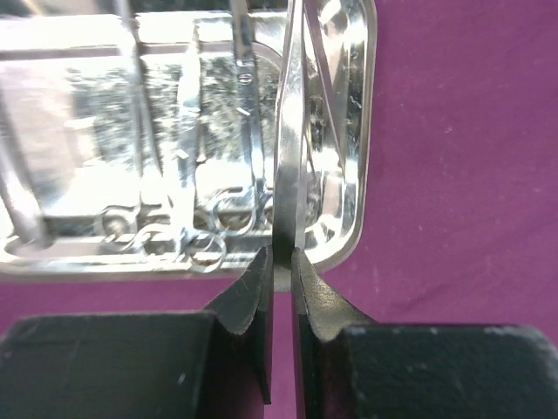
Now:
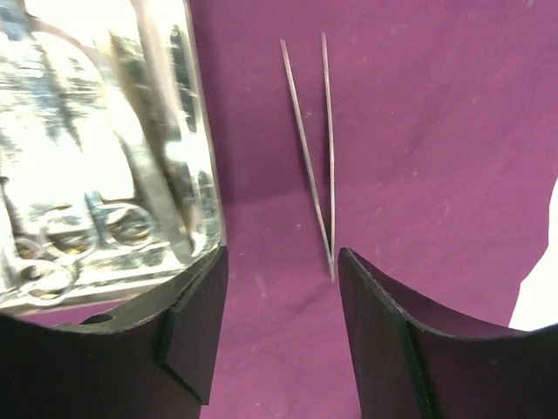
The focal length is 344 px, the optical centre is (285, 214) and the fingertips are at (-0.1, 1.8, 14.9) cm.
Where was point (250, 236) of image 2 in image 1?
[376, 232]
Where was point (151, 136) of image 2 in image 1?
[316, 137]
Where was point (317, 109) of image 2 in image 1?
[457, 125]
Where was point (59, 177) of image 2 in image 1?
[240, 165]
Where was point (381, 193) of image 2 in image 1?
[502, 206]
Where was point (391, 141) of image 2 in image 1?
[519, 159]
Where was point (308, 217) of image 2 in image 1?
[431, 221]
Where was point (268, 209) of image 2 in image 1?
[397, 210]
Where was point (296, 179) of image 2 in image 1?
[427, 186]
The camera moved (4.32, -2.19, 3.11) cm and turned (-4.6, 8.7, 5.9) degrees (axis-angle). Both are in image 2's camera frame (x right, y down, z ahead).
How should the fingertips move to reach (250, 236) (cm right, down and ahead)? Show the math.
In image 1: (376, 232)
Lens distortion: small
Corrected for the turn = (376, 232) rotated by (4.6, -8.7, -5.9) degrees = (322, 198)
Parallax in x = 322 - 250 = 72 px
Pixels from centre = 322 - 285 = 37 px
Depth = (focal length × move right - pixels from centre × move ahead) / parallax = (344 × 4.32 - 37 × 3.11) / 72 = (1486.08 - 115.07) / 72 = 1371.01 / 72 = 19.0 cm
Right of the camera = (x - centre x) × depth / focal length = (250 - 285) × 19.0 / 344 = -1.9 cm
Down from the camera = (y - centre y) × depth / focal length = (236 - 214) × 19.0 / 344 = 1.2 cm
Offset = (right, down, depth) - fingertips = (-1.9, 1.2, 19.0) - (-0.1, 1.8, 14.9) = (-1.8, -0.6, 4.1) cm
If I closed now, would that point be between the fingertips? no
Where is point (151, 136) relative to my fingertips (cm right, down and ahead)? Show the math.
In image 1: (316, 137)
Lens distortion: small
Corrected for the turn = (316, 137) rotated by (4.6, -8.7, -5.9) degrees = (254, 107)
Parallax in x = 254 - 151 = 103 px
Pixels from centre = 254 - 285 = -31 px
Depth = (focal length × move right - pixels from centre × move ahead) / parallax = (344 × 4.32 - (-31) × 3.11) / 103 = (1486.08 - (-96.41)) / 103 = 1582.49 / 103 = 15.4 cm
Right of the camera = (x - centre x) × depth / focal length = (151 - 285) × 15.4 / 344 = -6.0 cm
Down from the camera = (y - centre y) × depth / focal length = (136 - 214) × 15.4 / 344 = -3.5 cm
Offset = (right, down, depth) - fingertips = (-6.0, -3.5, 15.4) - (-0.1, 1.8, 14.9) = (-5.9, -5.3, 0.5) cm
If I closed now, would that point be between the fingertips? no
